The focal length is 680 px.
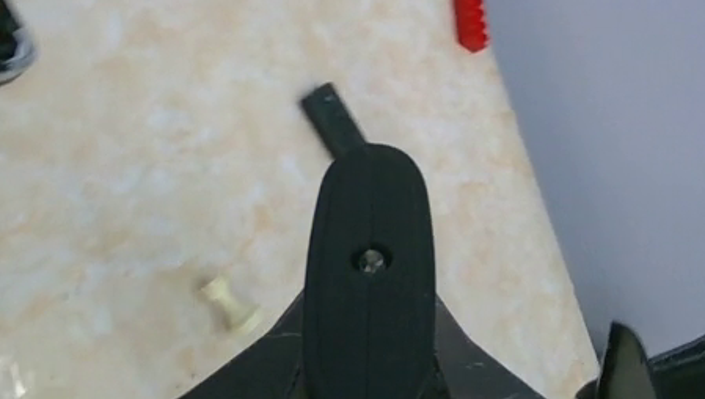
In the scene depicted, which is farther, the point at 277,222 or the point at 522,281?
the point at 522,281

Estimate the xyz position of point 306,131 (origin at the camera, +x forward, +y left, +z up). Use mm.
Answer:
(519, 34, 52)

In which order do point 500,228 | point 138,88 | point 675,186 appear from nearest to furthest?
point 138,88 < point 500,228 < point 675,186

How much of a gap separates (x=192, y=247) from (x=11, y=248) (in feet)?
0.345

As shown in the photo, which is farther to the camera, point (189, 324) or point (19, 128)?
point (189, 324)

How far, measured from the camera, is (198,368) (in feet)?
1.294

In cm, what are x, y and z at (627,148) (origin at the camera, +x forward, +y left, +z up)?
(78.1, -32.0, 5.9)

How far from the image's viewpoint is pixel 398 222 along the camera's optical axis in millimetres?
84

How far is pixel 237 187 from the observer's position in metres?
0.454

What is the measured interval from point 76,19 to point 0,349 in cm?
19.3

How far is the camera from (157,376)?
374 mm

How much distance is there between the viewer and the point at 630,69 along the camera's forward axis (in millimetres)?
763

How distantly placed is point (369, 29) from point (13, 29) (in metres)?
0.349

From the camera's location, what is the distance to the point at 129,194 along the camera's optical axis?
0.392m

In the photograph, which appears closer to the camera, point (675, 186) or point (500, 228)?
point (500, 228)

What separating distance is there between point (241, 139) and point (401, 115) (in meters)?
0.197

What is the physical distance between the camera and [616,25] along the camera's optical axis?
0.764 meters

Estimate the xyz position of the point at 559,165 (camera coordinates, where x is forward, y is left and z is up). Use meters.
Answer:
(0.834, -0.257, 0.041)

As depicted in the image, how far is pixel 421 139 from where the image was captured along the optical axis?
634 millimetres

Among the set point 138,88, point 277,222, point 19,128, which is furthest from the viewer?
point 277,222

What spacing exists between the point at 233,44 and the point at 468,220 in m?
0.289

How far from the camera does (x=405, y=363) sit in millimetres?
75

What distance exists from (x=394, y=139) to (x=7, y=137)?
1.089 ft
